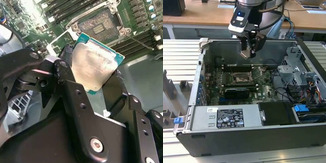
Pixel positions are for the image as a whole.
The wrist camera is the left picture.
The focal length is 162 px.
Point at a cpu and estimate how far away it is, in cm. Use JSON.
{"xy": [93, 65], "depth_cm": 14.4}
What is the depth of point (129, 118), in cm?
9.7
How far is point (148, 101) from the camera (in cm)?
23.7
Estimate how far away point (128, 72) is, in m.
0.312
